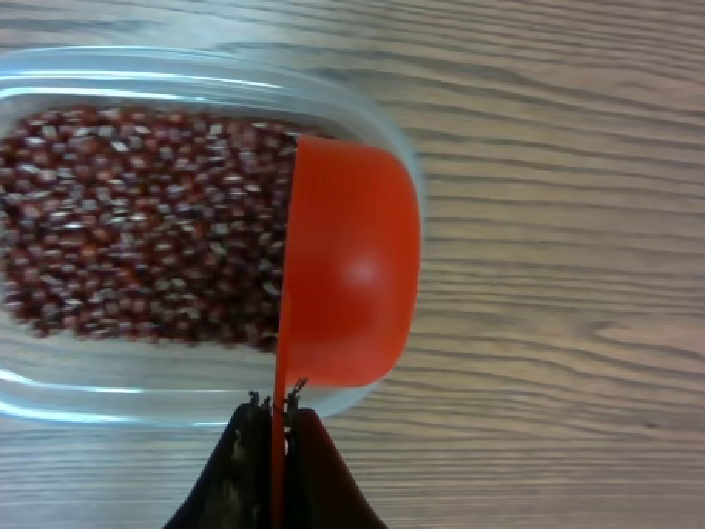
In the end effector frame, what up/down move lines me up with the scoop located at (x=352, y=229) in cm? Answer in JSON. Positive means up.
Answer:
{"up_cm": 3.3}
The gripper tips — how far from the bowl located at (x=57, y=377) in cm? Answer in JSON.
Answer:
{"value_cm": 18.2}
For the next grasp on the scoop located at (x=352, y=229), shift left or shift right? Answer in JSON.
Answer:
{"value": "right"}
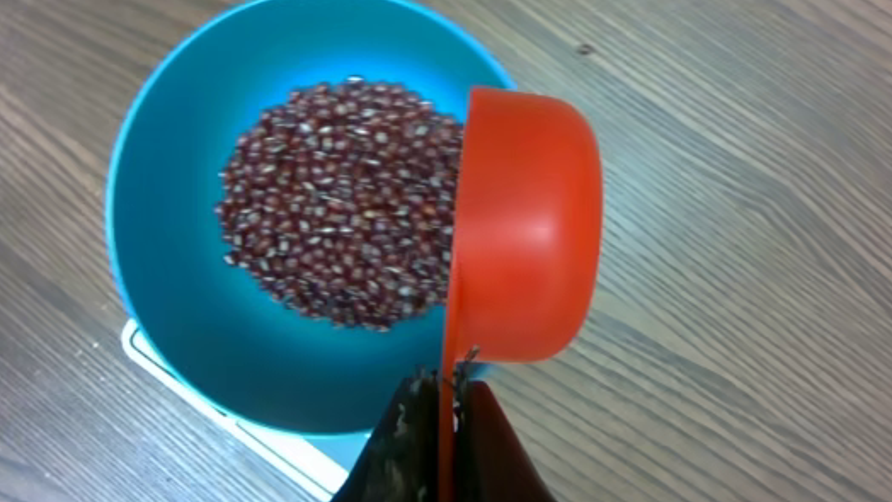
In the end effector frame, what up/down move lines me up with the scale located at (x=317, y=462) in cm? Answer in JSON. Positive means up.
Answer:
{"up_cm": -17.1}
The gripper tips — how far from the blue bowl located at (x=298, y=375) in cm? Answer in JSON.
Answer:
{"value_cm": 16.0}
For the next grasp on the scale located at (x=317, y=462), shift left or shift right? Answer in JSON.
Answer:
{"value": "left"}
